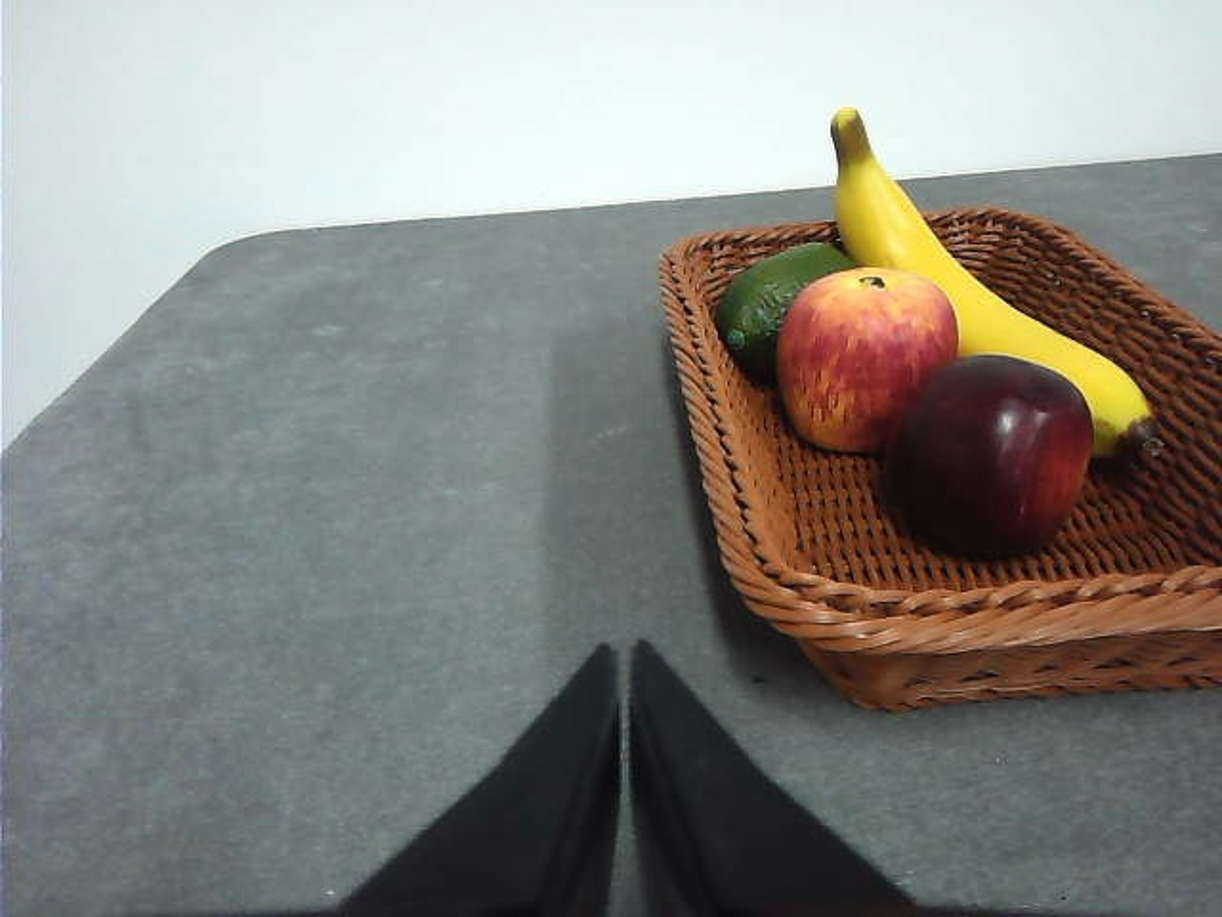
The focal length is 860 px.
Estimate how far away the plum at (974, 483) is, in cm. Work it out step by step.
Real size ~ 6.7 cm
Edge pixels: (942, 550), (1034, 365)
Size in the image = sqrt((1034 - 942)**2 + (550 - 365)**2) = 207 px
Depth = focal length * real size / size in the image = 860 * 6.7 / 207 = 27.8 cm
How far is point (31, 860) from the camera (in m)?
0.23
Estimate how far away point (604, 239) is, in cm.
64.3
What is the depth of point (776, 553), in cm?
22.4
